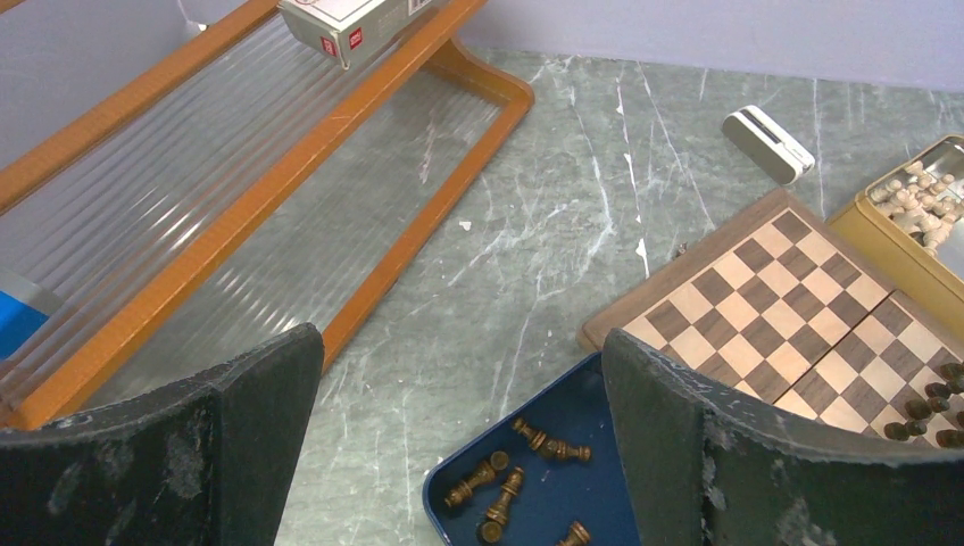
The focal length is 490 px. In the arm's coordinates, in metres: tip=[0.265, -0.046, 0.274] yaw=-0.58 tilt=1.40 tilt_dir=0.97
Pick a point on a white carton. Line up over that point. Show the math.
White carton: at (346, 27)
Where the gripper would land: (439, 466)
Offset right in the picture ≈ -0.081 m
Offset up in the picture ≈ 0.249 m
Picture right, in the arm's axes = (cos(yaw), sin(yaw)) = (cos(-0.58), sin(-0.58)) = (0.836, -0.548)
Picture up, in the arm's axes = (-sin(yaw), cos(yaw)) = (0.548, 0.836)
Move = offset right · picture right + offset up · picture up = -0.081 · (0.836, -0.548) + 0.249 · (0.548, 0.836) = (0.069, 0.253) m
Target = tip + move = (0.265, -0.046) + (0.069, 0.253) = (0.334, 0.207) m
Length of the move = √(0.069² + 0.253²) = 0.262 m
Lined up before the move (within 0.02 m)? 0.262 ≥ 0.02, so no
